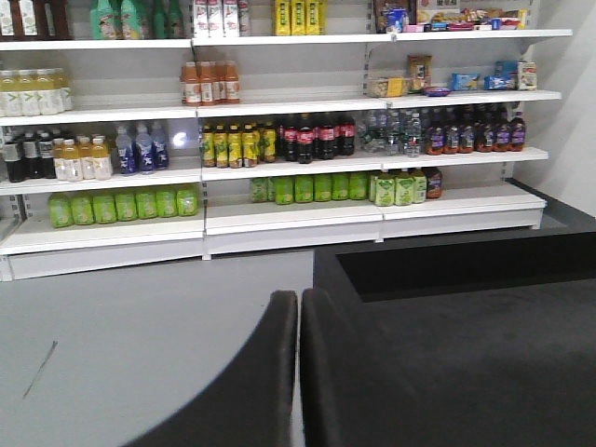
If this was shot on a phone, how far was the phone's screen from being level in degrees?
65°
